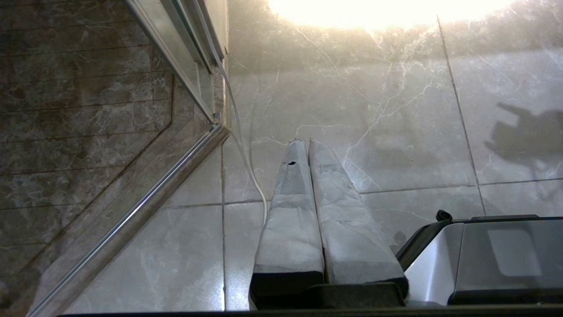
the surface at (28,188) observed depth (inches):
24.8
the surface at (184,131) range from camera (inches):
25.6
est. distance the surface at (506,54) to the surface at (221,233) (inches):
32.6
